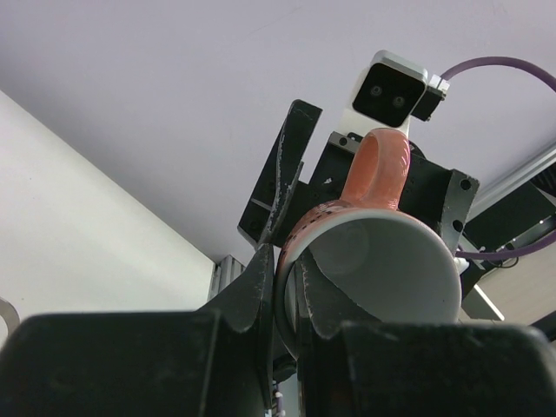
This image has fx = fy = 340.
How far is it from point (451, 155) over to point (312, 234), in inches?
Approximately 28.6 in.
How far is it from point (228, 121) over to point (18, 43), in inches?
Approximately 14.9 in.
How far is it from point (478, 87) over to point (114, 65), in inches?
Approximately 27.5 in.
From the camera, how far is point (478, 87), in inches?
Estimated at 26.5 in.
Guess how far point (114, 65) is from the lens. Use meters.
0.607 m or so.
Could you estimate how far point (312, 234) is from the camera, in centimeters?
Around 11.5 cm.
